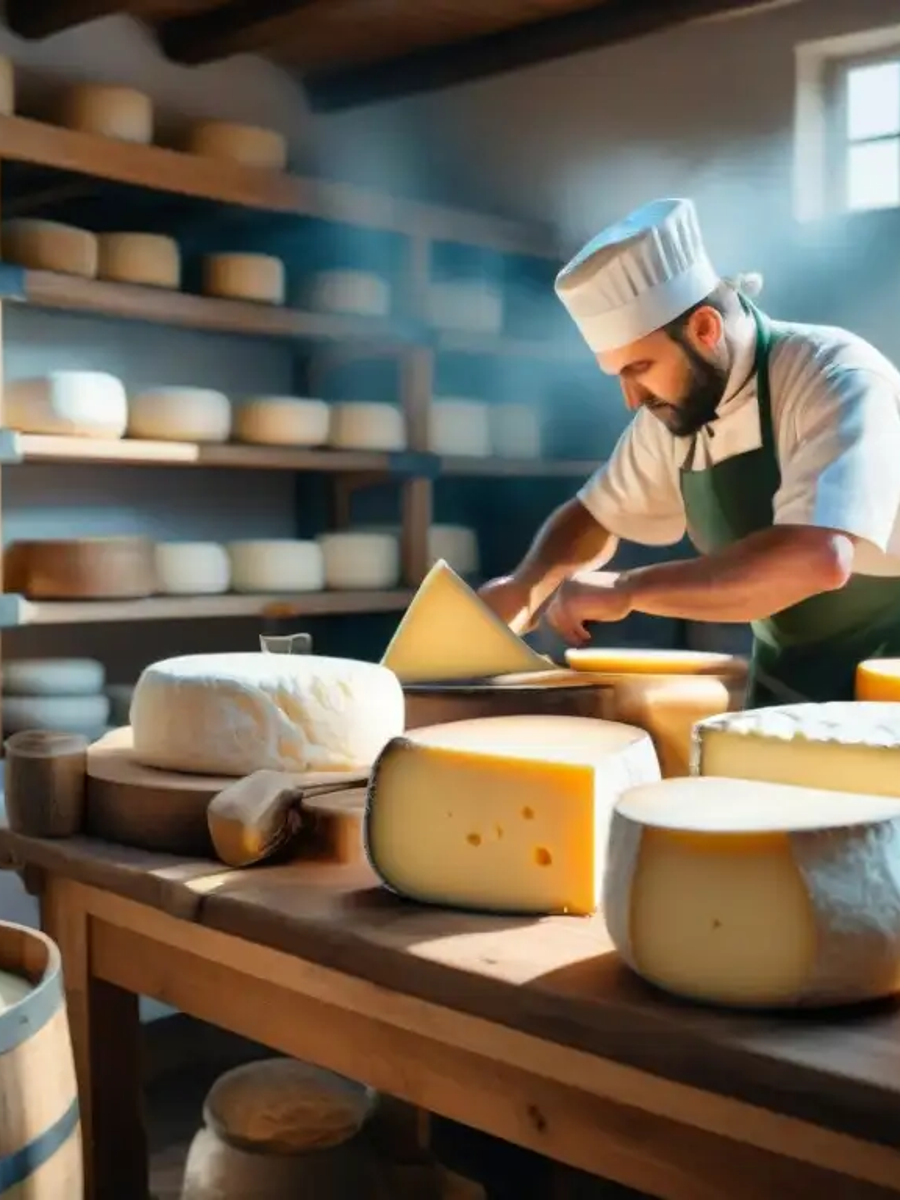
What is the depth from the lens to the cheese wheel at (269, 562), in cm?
405.9
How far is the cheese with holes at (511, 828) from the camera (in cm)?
123.1
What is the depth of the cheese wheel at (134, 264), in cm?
380.3
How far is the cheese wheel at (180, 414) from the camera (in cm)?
381.8
